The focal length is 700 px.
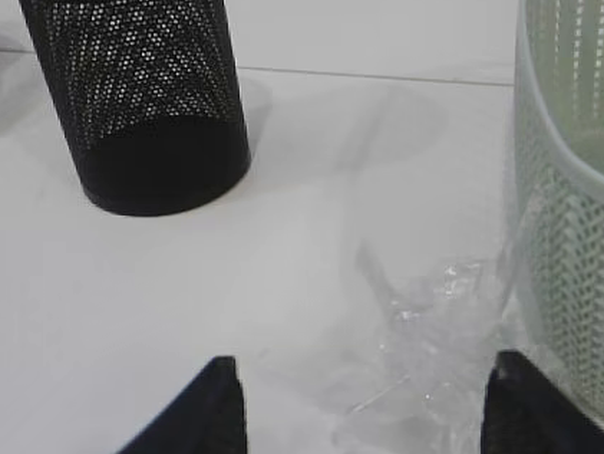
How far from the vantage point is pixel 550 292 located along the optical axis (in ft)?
0.643

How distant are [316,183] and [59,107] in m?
0.114

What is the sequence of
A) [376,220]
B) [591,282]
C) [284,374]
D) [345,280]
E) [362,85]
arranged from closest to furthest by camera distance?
[591,282]
[284,374]
[345,280]
[376,220]
[362,85]

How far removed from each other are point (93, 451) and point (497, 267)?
6.06 inches

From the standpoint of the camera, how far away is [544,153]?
172mm

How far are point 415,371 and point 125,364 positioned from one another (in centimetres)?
10.1

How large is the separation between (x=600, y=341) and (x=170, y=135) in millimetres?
192

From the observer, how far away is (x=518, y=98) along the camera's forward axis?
0.705ft

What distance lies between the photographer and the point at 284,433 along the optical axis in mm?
220

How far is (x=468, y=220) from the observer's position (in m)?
0.294

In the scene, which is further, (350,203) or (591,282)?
(350,203)

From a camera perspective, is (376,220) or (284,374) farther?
(376,220)

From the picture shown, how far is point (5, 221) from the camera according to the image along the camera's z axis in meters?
0.331

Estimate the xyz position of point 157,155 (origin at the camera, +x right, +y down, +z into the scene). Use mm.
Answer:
(-61, -30, 305)

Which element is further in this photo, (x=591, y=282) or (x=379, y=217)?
(x=379, y=217)

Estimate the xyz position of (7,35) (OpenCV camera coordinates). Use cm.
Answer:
(-20.1, -13.2, 51.0)

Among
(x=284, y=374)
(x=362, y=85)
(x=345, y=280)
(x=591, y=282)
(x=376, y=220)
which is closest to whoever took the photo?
(x=591, y=282)

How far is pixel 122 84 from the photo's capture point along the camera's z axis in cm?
28.4

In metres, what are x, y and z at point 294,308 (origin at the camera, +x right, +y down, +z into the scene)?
(-0.003, 0.030, 0.264)

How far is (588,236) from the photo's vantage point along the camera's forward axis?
6.42 inches

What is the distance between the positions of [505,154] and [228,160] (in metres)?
0.131

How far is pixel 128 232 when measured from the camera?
1.032 ft

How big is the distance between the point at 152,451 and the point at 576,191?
0.114 m
